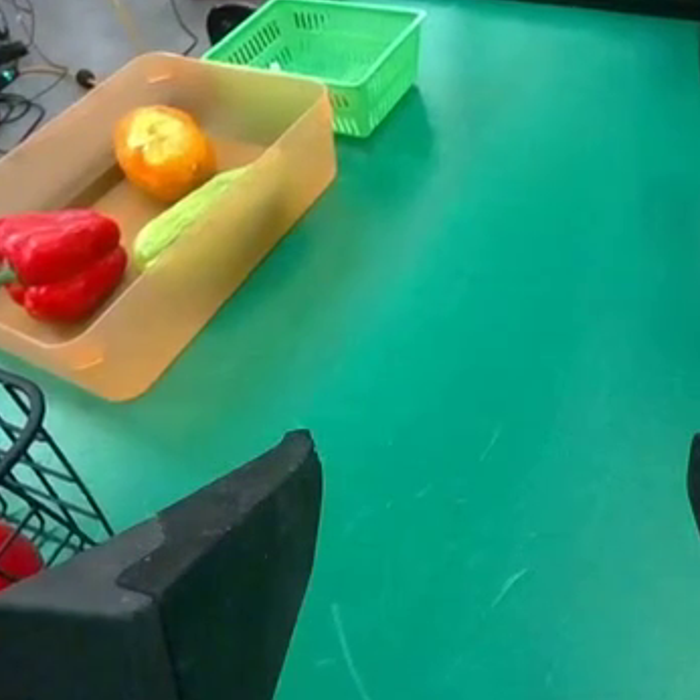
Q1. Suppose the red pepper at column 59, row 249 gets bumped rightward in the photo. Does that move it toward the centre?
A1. yes

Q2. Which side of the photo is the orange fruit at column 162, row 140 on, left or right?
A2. left

